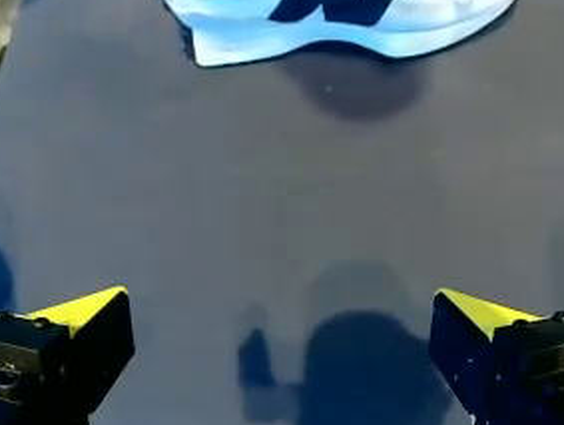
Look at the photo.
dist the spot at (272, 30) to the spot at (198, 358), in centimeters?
24.1 cm.

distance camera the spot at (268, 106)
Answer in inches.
12.1 in.

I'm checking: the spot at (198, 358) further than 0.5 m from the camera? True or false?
False.

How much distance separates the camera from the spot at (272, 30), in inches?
11.2 in.

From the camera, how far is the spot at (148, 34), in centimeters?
34.4 cm.

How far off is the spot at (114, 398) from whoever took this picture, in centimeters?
28.7 cm.

